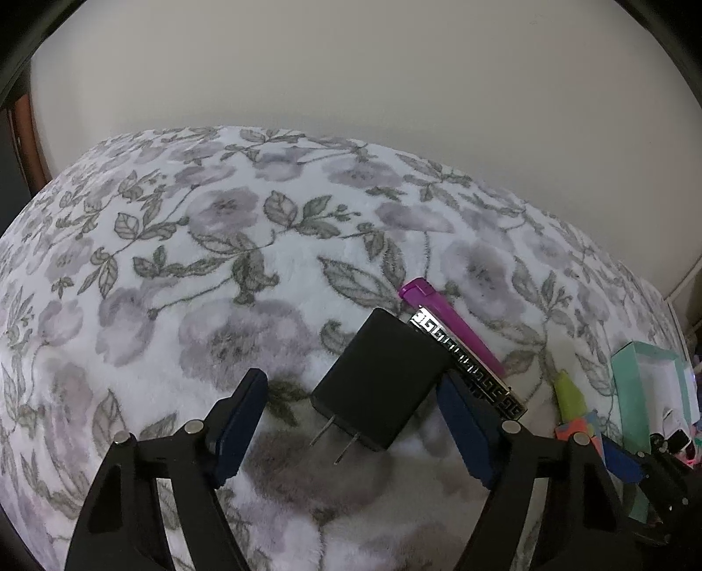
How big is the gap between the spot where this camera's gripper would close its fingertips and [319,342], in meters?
0.022

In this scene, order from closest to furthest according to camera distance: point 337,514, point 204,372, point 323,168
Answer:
point 337,514, point 204,372, point 323,168

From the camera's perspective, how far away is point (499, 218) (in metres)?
0.242

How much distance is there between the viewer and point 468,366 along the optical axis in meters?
0.123

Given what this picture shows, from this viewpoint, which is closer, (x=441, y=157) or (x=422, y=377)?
(x=422, y=377)

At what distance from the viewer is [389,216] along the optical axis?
0.210m

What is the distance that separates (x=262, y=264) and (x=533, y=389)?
0.193 m

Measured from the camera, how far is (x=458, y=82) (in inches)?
8.80

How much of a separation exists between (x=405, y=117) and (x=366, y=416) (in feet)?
1.096

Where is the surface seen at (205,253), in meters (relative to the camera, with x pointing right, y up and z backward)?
(-0.098, 0.033, -0.164)

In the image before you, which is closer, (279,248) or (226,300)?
(226,300)

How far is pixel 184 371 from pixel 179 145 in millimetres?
324

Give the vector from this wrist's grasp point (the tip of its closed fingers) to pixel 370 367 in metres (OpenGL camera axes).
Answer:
(0.009, 0.008, 0.023)

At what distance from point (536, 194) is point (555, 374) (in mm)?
272

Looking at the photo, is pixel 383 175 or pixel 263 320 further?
pixel 383 175

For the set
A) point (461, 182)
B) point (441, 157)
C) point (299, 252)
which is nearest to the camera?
point (299, 252)

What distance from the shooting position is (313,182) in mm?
227

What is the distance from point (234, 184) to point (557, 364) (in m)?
0.306

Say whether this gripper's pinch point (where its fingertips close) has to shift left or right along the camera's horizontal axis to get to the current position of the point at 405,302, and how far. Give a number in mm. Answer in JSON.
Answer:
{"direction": "right", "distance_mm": 34}

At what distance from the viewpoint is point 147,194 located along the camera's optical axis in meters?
0.198

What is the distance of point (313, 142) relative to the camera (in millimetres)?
280

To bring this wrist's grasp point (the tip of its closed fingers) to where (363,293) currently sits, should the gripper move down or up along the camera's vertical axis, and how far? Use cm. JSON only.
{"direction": "up", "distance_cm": 4.0}

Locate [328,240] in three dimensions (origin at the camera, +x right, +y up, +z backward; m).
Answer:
(-0.014, 0.042, -0.181)

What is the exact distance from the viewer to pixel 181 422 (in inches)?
4.03

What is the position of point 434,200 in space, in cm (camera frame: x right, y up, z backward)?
(8.1, 9.7, -23.7)

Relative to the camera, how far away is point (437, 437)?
11.7cm

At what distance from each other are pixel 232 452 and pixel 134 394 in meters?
0.086
